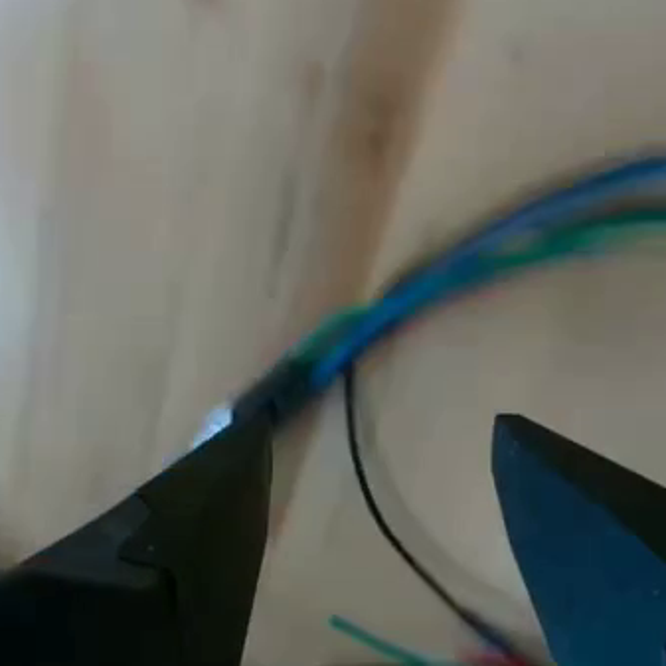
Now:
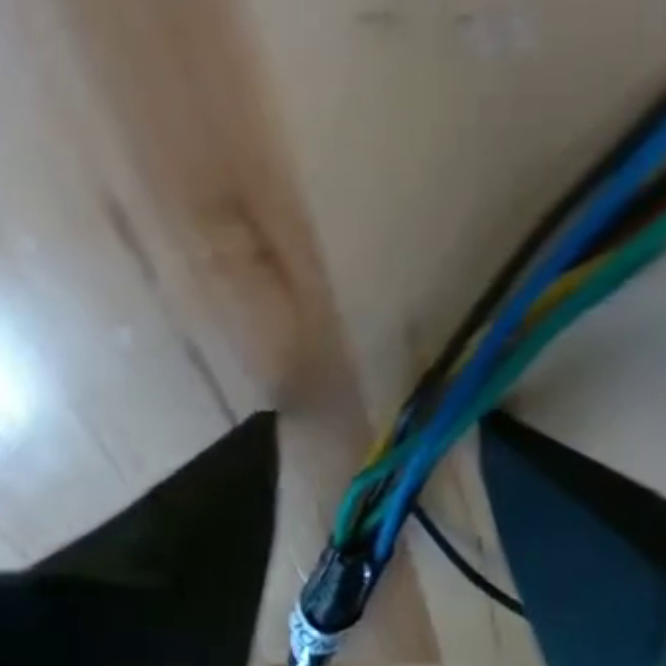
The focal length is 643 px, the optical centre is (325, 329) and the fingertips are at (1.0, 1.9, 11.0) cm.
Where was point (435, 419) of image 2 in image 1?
[406, 297]
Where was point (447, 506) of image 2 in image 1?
[371, 384]
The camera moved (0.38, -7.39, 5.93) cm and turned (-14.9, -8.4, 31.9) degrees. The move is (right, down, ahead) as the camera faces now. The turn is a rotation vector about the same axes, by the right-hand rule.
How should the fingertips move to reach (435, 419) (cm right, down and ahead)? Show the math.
Match in image 1: (406, 297)
Lens distortion: small
Corrected for the turn = (406, 297) rotated by (14.9, 8.4, -31.9) degrees = (427, 59)
Parallax in y = 59 - 419 = -360 px
Pixels from centre = 59 - 329 = -270 px
Depth = (focal length * move down - pixels from centre * move ahead) / parallax = (643 * (-7.39) - (-270) * 5.93) / (-360) = (-4751.77 - (-1601.1)) / (-360) = -3150.67 / (-360) = 8.8 cm
Right of the camera = (x - centre x) * depth / focal length = (435 - 325) * 8.8 / 643 = 1.5 cm
Down from the camera = (y - centre y) * depth / focal length = (419 - 329) * 8.8 / 643 = 1.2 cm
Offset = (right, down, depth) - fingertips = (1.5, 1.2, 8.8) - (1.0, 1.9, 11.0) = (0.5, -0.7, -2.2) cm
Would closing now pinch that exact spot? maybe
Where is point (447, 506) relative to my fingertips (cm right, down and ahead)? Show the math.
Match in image 1: (371, 384)
Lens distortion: small
Corrected for the turn = (371, 384) rotated by (14.9, 8.4, -31.9) degrees = (441, 162)
Parallax in y = 162 - 506 = -344 px
Pixels from centre = 162 - 329 = -167 px
Depth = (focal length * move down - pixels from centre * move ahead) / parallax = (643 * (-7.39) - (-167) * 5.93) / (-344) = (-4751.77 - (-990.31)) / (-344) = -3761.46 / (-344) = 10.9 cm
Right of the camera = (x - centre x) * depth / focal length = (447 - 325) * 10.9 / 643 = 2.1 cm
Down from the camera = (y - centre y) * depth / focal length = (506 - 329) * 10.9 / 643 = 3.0 cm
Offset = (right, down, depth) - fingertips = (2.1, 3.0, 10.9) - (1.0, 1.9, 11.0) = (1.1, 1.1, -0.1) cm
Would closing now pinch that exact spot? maybe
